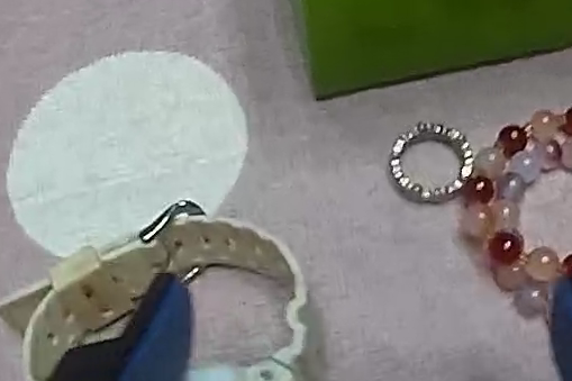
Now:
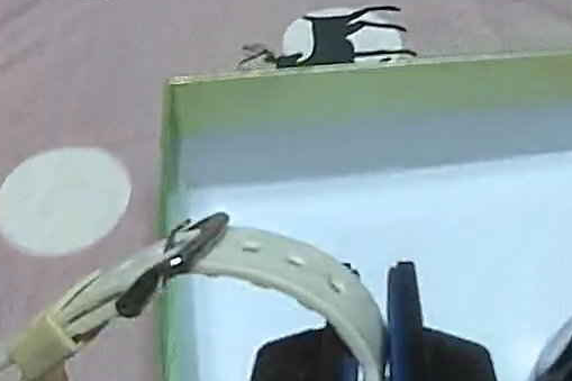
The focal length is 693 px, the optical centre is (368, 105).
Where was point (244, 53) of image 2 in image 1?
out of view
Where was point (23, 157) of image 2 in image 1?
out of view
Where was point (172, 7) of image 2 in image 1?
out of view
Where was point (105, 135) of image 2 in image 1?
out of view
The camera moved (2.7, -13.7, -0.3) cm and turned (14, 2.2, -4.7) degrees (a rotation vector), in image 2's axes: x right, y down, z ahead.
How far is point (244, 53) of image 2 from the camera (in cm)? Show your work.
Match in image 1: out of view, so can't triangulate
Depth by eye ≈ 41.3 cm
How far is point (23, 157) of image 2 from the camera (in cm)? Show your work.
Match in image 1: out of view, so can't triangulate
Depth by eye ≈ 33.6 cm
